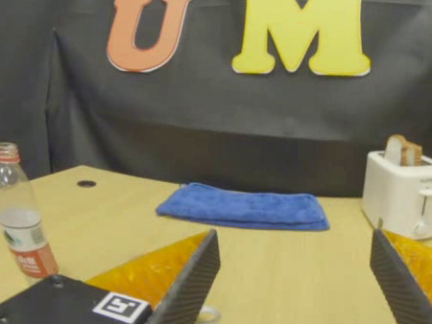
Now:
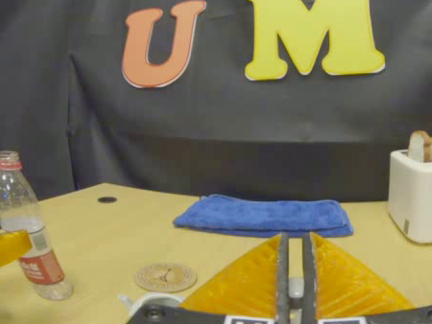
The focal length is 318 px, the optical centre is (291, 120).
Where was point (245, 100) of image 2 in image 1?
[229, 91]
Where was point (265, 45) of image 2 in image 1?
[254, 39]
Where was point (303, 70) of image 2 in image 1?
[290, 67]
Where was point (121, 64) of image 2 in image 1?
[106, 46]
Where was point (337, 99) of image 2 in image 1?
[321, 98]
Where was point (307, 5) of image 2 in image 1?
[300, 4]
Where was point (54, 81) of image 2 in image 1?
[37, 61]
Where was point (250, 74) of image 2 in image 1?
[236, 66]
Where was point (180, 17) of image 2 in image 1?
[170, 3]
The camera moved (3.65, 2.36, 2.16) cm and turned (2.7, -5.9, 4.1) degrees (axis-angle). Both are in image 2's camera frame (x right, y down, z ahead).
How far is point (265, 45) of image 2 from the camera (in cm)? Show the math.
Match in image 1: (254, 39)
Lens distortion: too large to triangulate
Depth ≈ 78.4 cm
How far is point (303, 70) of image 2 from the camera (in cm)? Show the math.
Match in image 1: (290, 67)
Lens distortion: too large to triangulate
Depth ≈ 75.1 cm
